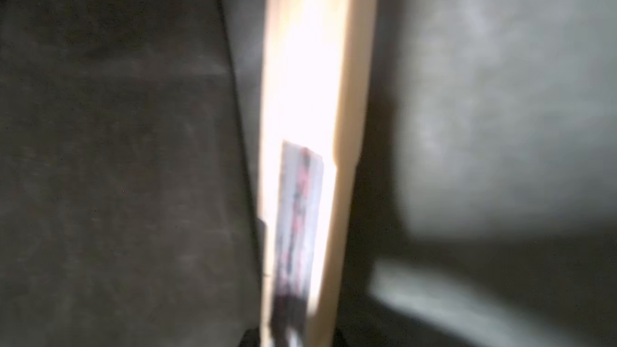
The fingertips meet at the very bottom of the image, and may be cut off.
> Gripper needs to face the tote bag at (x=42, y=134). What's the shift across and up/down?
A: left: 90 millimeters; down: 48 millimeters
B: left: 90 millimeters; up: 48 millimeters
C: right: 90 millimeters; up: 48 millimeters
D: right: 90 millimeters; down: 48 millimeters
B: left: 90 millimeters; up: 48 millimeters
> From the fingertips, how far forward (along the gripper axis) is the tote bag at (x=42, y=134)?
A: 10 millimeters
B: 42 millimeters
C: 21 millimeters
B: 42 millimeters
